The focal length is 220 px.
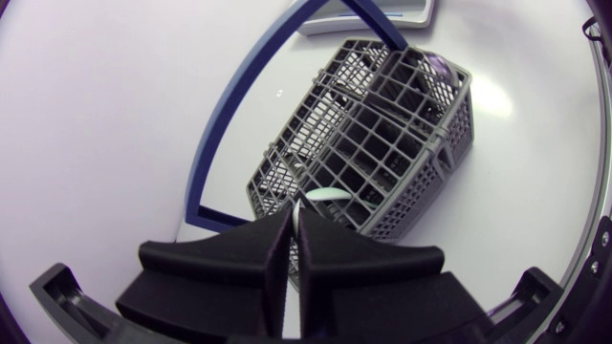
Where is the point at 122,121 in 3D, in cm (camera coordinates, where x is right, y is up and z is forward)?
(-54.3, 10.6, 51.0)

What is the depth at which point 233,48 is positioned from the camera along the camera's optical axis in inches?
25.19

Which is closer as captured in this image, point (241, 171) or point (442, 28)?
point (442, 28)

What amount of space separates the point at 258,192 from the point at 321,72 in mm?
146

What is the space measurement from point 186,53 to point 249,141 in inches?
14.34

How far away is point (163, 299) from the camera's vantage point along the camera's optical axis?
0.031m

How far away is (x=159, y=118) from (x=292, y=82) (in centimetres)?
44.5

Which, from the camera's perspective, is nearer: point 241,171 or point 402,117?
point 402,117

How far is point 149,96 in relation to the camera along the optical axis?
54.1 cm

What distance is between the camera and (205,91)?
644 millimetres

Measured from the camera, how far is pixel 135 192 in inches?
23.87

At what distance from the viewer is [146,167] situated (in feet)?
2.002

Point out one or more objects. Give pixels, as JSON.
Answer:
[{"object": "blue handle", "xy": [225, 124]}]

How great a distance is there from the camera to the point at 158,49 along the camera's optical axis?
1.633 feet

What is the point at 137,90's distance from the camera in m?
0.507

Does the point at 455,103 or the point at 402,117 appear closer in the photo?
the point at 455,103

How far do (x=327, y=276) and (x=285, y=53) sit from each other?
591 millimetres

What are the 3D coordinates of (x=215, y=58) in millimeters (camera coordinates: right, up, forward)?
(-264, 315, 620)
